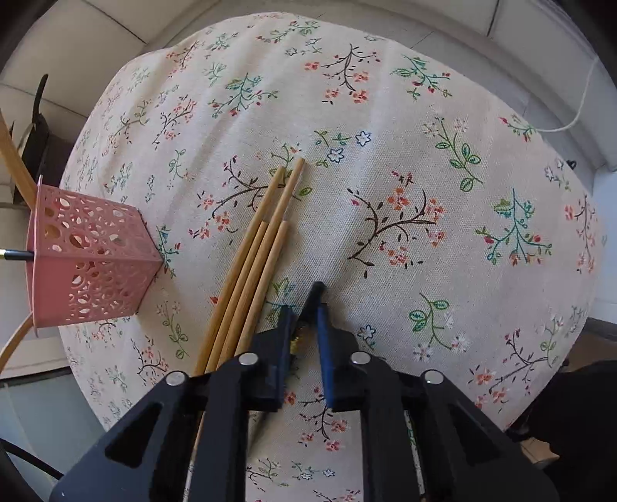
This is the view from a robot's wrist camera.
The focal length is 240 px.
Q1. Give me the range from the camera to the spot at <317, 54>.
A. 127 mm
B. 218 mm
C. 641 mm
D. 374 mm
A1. A

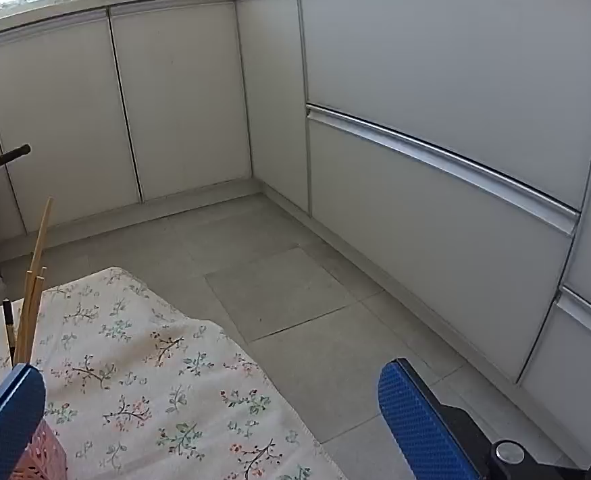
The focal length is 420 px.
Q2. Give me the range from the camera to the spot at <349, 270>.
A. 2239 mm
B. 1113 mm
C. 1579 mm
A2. B

